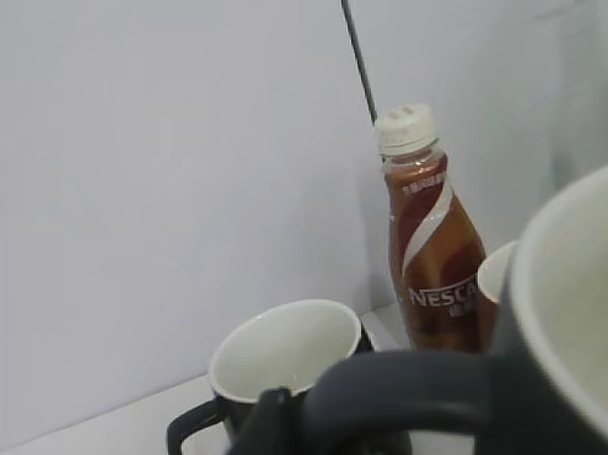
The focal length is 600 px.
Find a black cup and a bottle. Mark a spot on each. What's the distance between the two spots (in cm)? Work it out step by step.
Black cup: pixel (286, 346), depth ≈ 33.4 cm
Bottle: pixel (436, 250), depth ≈ 33.9 cm
Gap across the image ≈ 9.9 cm
Depth gap = 33.9 - 33.4 = 0.5 cm
Distance = sqrt(gap across the image^2 + depth gap^2) = sqrt(9.9^2 + 0.5^2) = 9.9 cm
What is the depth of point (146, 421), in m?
0.429
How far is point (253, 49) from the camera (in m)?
0.384
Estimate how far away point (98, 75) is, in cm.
37.3
